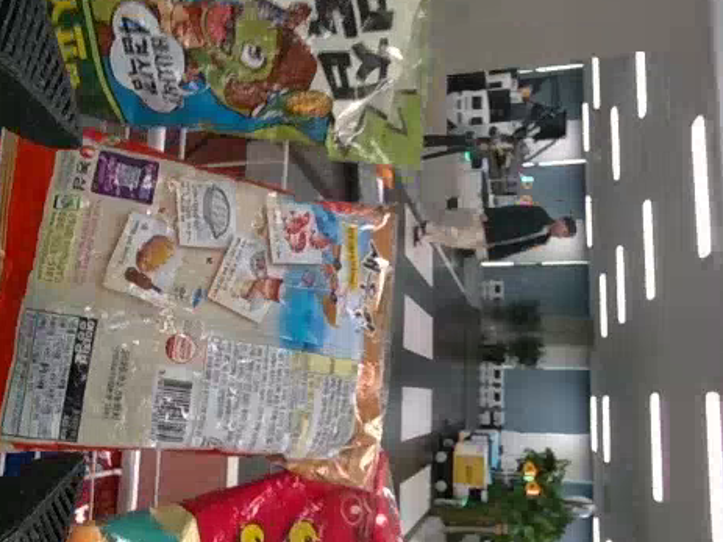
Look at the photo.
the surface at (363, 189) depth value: 153 centimeters.
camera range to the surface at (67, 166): 29 centimeters.
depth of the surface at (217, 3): 32 centimeters.
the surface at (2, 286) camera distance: 28 centimeters.
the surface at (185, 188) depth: 31 centimeters.
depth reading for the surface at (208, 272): 30 centimeters.
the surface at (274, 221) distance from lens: 33 centimeters.
